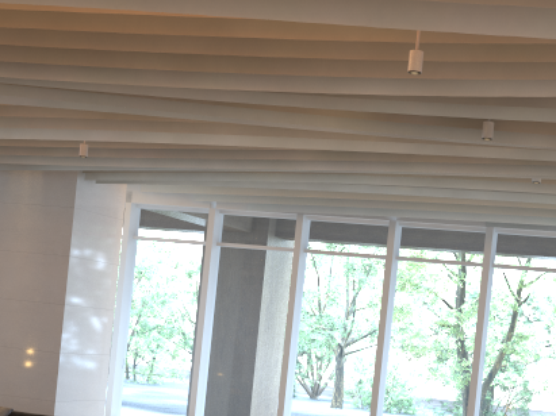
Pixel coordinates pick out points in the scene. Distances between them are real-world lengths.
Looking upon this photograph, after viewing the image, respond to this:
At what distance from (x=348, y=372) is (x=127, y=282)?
3713 millimetres

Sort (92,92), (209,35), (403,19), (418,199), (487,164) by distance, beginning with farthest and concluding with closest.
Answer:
(418,199) > (487,164) > (92,92) > (209,35) > (403,19)

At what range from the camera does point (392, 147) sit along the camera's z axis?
10.8 m

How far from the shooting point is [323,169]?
12430mm

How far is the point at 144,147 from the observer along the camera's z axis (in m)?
13.5

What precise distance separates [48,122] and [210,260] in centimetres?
565

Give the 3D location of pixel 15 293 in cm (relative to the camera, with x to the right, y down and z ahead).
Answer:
(-340, 113, 1588)

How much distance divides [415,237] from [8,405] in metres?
5.92

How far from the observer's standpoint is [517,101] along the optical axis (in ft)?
28.5

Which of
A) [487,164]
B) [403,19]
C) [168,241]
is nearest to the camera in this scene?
[403,19]

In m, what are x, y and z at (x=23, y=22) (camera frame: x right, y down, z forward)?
(-1.78, -1.29, 8.84)

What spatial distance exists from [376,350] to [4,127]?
6272mm

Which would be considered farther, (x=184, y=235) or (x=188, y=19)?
(x=184, y=235)

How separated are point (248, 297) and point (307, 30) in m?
9.70

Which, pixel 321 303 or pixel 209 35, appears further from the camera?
pixel 321 303

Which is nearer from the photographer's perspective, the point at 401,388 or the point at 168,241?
the point at 401,388

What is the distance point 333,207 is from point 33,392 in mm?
4713

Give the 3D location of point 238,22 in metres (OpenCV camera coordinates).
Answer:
(-0.25, -1.24, 8.35)

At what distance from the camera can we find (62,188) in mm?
15809

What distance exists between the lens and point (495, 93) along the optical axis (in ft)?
26.3

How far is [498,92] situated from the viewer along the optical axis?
8.03 m

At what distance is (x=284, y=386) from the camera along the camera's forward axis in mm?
16905

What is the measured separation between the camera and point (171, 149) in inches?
531
